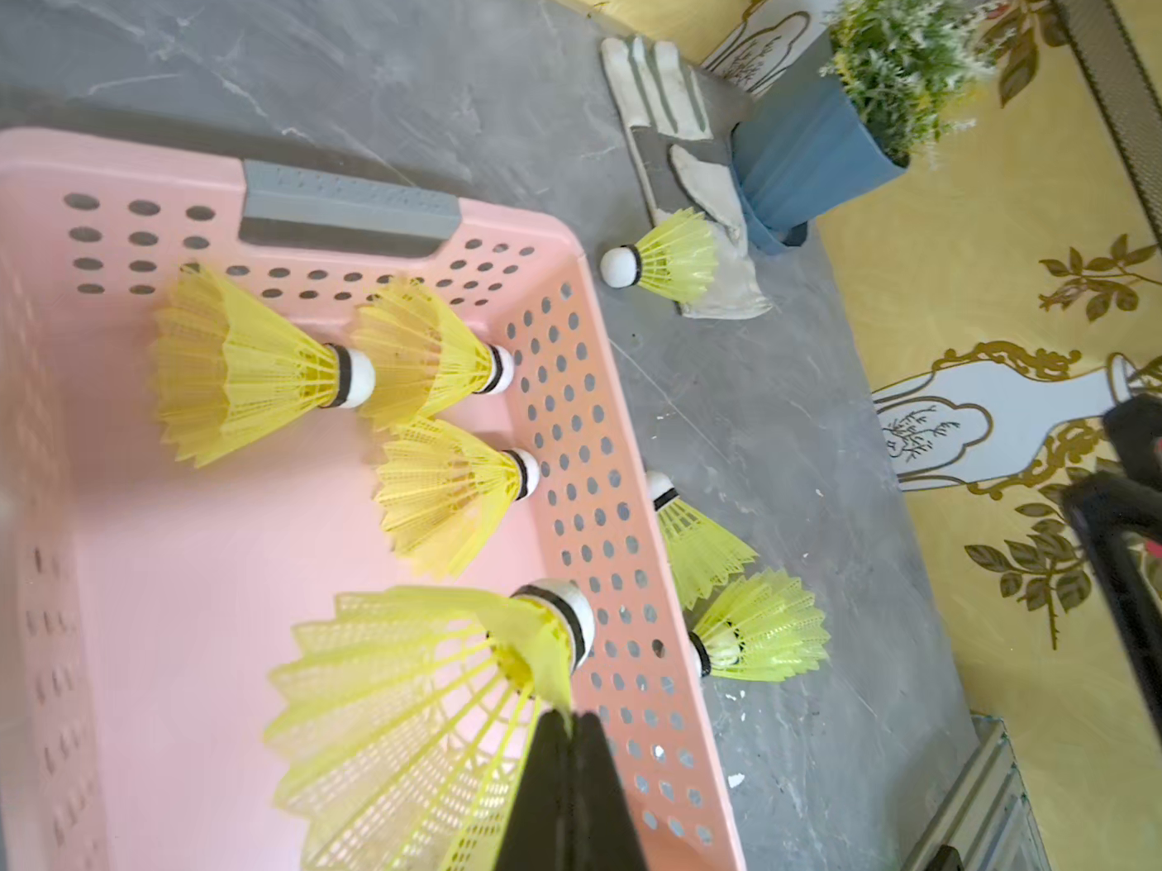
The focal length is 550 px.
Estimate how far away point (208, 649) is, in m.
0.206
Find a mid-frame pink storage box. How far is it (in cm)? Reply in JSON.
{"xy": [154, 571], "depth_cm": 20.2}
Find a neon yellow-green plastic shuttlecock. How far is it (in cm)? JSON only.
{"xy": [452, 484], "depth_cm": 25.3}
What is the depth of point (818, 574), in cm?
47.4
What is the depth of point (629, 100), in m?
0.469
